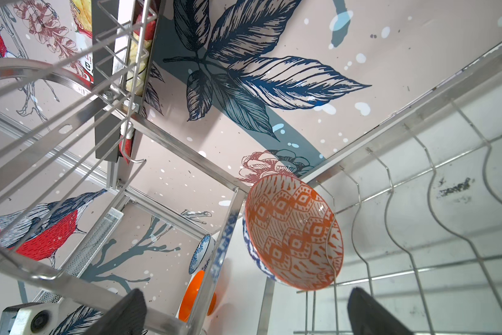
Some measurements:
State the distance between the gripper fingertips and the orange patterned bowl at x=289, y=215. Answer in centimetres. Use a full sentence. Measured at the fingertips, my distance to the orange patterned bowl at x=289, y=215 is 17.7 cm.
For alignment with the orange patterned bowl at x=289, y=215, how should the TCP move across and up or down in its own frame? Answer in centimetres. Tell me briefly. The gripper should go 5.7 cm right and 6.8 cm down.
